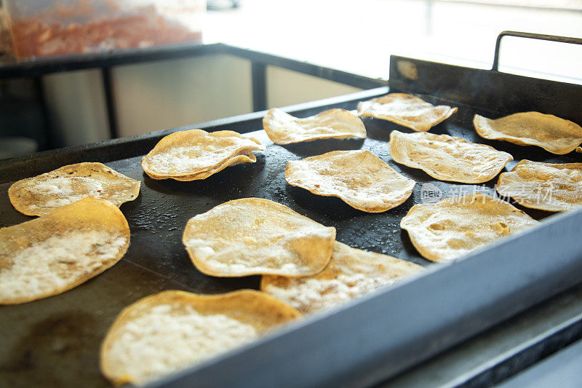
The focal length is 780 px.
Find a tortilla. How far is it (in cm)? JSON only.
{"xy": [185, 332], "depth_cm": 52.9}
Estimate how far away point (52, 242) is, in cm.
60.7
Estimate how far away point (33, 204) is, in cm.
65.7
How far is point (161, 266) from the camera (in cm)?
59.2
